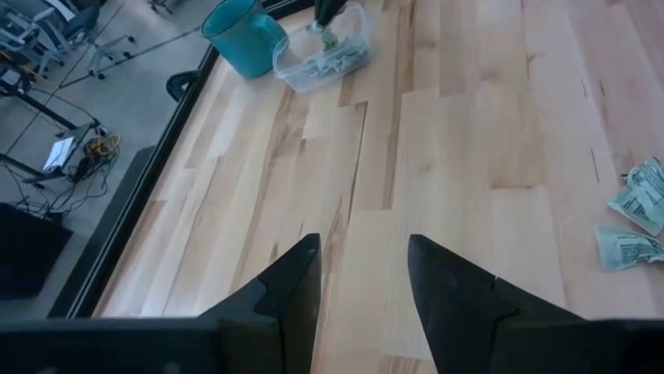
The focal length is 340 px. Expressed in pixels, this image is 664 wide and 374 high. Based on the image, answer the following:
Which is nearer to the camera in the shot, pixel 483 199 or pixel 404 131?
pixel 483 199

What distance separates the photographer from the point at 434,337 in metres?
0.085

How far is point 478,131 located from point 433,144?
0.147ft

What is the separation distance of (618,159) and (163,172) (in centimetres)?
57.8

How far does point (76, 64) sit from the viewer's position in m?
3.774

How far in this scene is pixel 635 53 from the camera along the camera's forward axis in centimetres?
29.6

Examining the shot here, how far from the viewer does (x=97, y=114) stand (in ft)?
10.301

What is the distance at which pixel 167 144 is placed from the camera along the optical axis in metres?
0.569

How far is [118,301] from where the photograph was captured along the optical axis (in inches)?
16.95

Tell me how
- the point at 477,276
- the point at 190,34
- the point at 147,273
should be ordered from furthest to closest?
the point at 190,34 → the point at 147,273 → the point at 477,276

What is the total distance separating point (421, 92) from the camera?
387mm

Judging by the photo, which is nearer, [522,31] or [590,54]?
[590,54]

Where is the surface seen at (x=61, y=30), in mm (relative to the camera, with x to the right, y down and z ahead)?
(-2979, -1735, 3623)

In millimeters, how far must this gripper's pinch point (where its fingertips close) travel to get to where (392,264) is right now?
197

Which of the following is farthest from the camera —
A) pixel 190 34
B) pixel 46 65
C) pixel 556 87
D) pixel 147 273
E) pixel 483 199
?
pixel 46 65

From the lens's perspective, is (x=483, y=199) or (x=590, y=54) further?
(x=590, y=54)

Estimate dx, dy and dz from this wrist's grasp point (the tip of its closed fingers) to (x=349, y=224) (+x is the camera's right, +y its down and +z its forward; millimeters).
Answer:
(4, 16, 228)

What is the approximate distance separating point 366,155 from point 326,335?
189mm

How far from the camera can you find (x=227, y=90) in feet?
1.942

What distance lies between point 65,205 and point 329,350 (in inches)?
115.78

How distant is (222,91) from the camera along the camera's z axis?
0.597m

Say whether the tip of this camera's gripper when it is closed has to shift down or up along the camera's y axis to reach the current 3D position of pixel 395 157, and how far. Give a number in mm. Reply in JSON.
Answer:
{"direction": "up", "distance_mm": 54}

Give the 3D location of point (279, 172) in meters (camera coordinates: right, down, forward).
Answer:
(-0.070, -0.021, 0.423)

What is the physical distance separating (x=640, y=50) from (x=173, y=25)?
408.1 cm

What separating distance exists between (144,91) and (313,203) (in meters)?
3.169

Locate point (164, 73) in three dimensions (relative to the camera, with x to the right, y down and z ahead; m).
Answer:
(-1.517, -1.038, 2.965)

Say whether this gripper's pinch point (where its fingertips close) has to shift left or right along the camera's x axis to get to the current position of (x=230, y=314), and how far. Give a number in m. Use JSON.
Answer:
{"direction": "left", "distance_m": 0.028}
